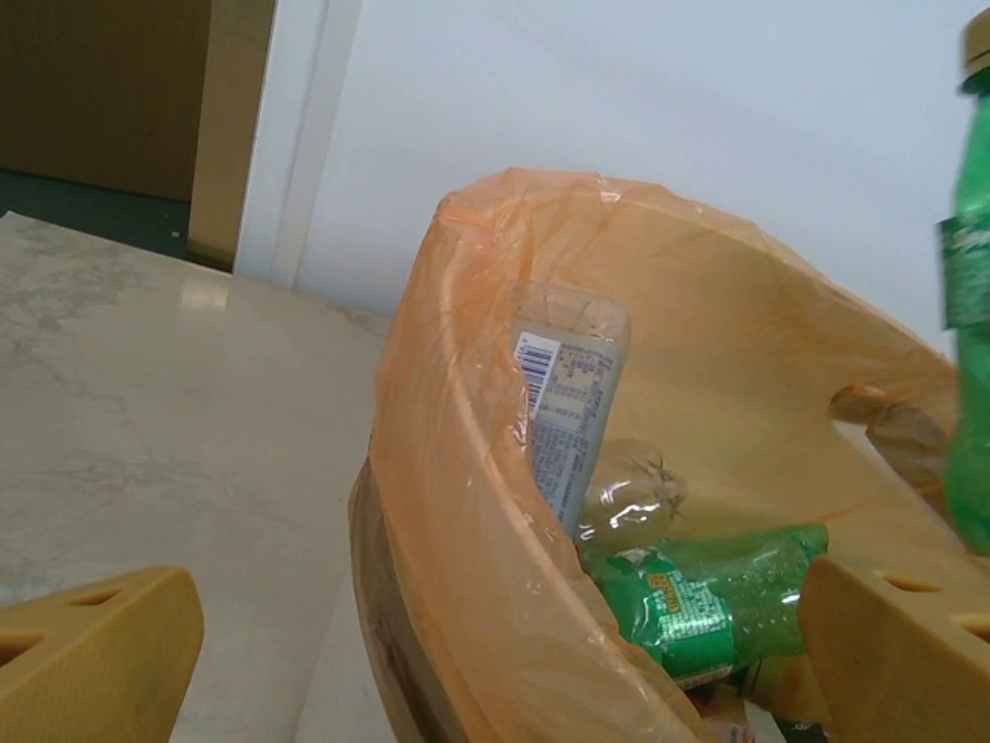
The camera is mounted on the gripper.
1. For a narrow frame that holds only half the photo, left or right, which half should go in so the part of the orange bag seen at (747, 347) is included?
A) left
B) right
B
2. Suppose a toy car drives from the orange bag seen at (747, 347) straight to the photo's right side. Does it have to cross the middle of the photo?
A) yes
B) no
B
